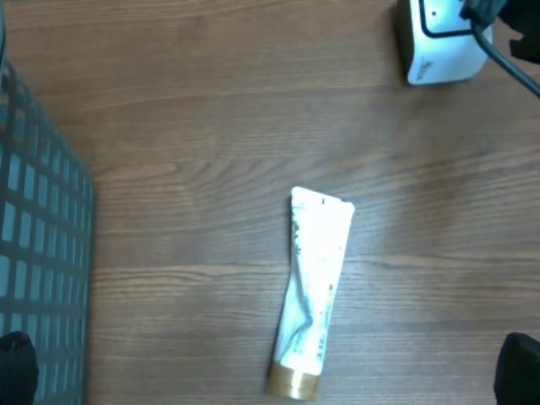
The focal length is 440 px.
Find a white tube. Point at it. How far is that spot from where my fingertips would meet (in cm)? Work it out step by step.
Where the fingertips would meet: at (254, 357), depth: about 9.5 cm
White tube: at (320, 212), depth: about 47.1 cm
Forward = object depth - fingertip depth = 47.1 - 9.5 = 37.6 cm
Right of the fingertips: about 6.7 cm
Down from the fingertips: about -2.3 cm
Total distance = sqrt(forward^2 + right^2 + down^2) = sqrt(37.6^2 + 6.7^2 + (-2.3)^2) = 38.3 cm
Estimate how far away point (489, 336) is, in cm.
46.0
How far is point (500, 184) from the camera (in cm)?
50.3
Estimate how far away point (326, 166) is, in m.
0.518
